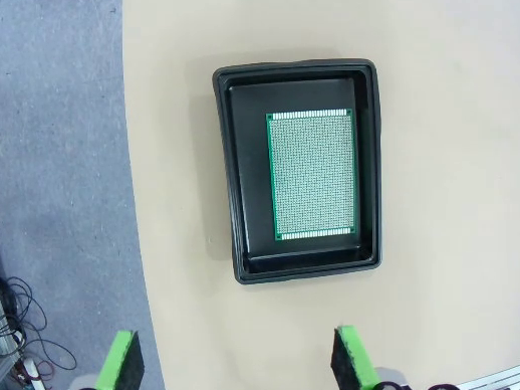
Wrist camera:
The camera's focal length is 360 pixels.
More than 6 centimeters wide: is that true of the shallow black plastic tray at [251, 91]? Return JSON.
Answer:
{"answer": true}
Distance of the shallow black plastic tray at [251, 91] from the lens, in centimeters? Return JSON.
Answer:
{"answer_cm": 30.6}
